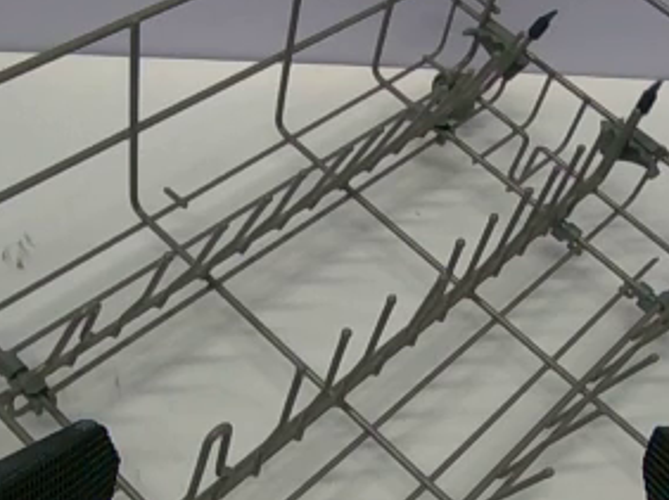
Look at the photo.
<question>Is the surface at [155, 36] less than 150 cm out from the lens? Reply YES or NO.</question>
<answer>YES</answer>
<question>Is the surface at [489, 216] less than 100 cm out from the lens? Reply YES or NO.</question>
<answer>YES</answer>
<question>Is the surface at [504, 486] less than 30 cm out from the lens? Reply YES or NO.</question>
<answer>NO</answer>
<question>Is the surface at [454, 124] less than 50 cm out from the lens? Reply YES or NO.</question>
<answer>NO</answer>
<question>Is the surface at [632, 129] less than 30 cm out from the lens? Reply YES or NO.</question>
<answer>NO</answer>
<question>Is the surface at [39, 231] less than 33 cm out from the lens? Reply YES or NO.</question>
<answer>NO</answer>
